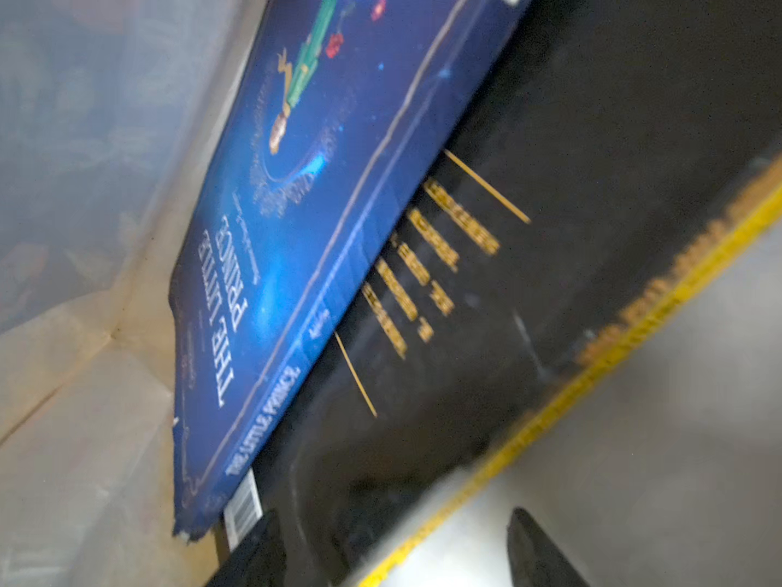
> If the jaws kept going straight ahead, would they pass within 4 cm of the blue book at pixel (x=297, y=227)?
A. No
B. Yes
A. No
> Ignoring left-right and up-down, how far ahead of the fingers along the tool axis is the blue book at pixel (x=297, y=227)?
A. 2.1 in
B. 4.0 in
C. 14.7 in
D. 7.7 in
A. 2.1 in
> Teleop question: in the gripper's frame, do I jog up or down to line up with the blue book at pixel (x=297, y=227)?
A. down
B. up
B. up
